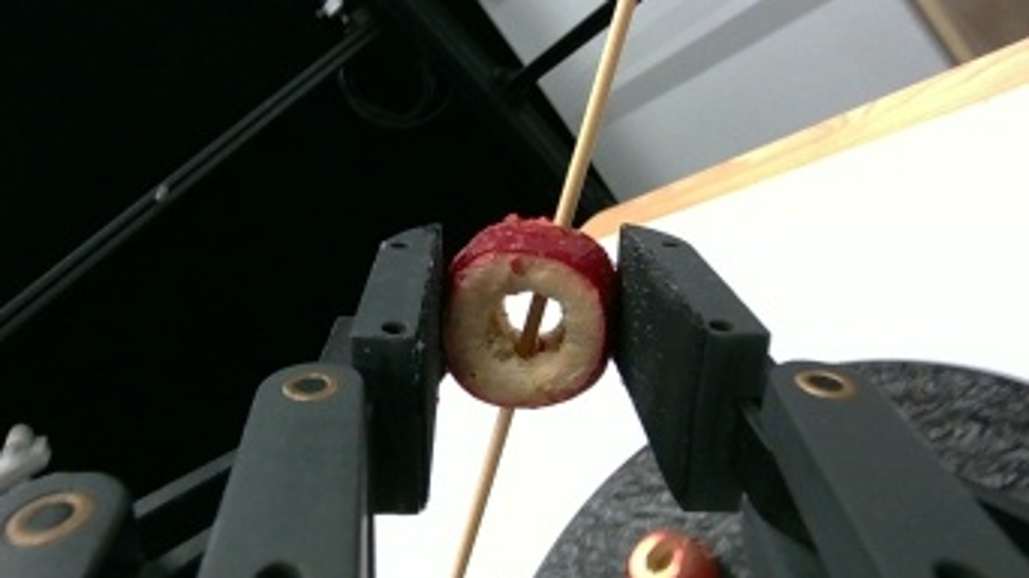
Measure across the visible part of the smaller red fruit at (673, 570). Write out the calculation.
Physical size ≈ 2.9 cm
Edges: (627, 570), (717, 570)
Size in the image = 717 - 627 = 90 px
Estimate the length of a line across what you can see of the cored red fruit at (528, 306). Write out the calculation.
Physical size ≈ 3.1 cm
Edges: (520, 404), (536, 221)
Size in the image = √((536 - 520)² + (404 - 221)²) = 184 px
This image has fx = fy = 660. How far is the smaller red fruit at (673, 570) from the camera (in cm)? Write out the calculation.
Distance = focal length × physical size / size in the image = 660 × 2.9 / 90 = 21.3 cm
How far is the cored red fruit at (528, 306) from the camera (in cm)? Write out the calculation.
Distance = focal length × physical size / size in the image = 660 × 3.1 / 184 = 11.1 cm
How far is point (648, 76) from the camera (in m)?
1.749
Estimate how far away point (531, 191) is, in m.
1.824
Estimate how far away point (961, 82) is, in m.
0.385
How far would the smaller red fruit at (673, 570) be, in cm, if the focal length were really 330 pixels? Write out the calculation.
Distance = focal length × physical size / size in the image = 330 × 2.9 / 90 = 10.6 cm
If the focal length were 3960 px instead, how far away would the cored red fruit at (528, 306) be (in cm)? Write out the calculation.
Distance = focal length × physical size / size in the image = 3960 × 3.1 / 184 = 66.7 cm
